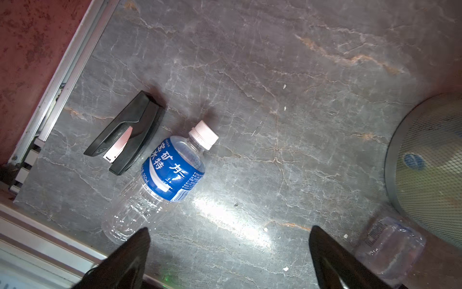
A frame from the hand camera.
How much space is there between your fingertips and the black stapler at pixel 125,135, in m? roughly 0.174 m
